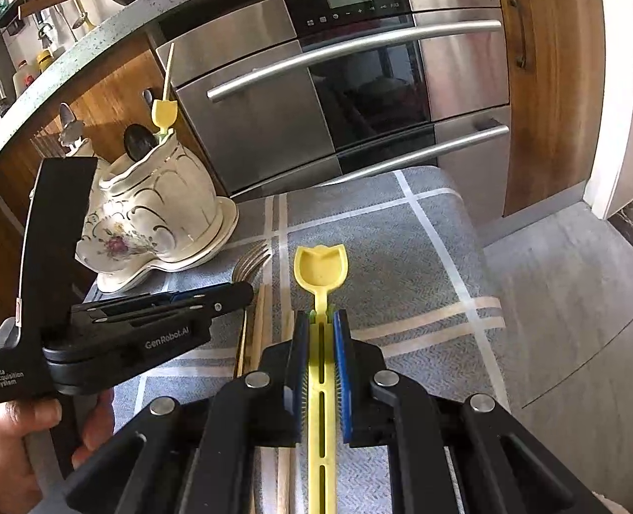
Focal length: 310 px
From where this photo was taken, how far away is the spot at pixel 358,63? No need to be exact.
Answer:
41 cm
Would you say the spot at pixel 338,23 is behind the spot at pixel 283,453, depth-wise, from the camera's view? True or false?
Answer:
True
Please tell me the depth of the spot at pixel 502,222 as seen from the camera. No need to be exact.
Answer:
73 cm
The spot at pixel 213,157 and the spot at pixel 338,23: distance? No need to be exact.
Answer:
30 cm
Can you see whether the spot at pixel 415,216 or the spot at pixel 535,124 is farther from the camera?
Answer:
The spot at pixel 535,124
Estimate, in the real 3D scene, the distance from the spot at pixel 502,222 to the spot at pixel 358,63. No need to be exact.
Answer:
59 cm
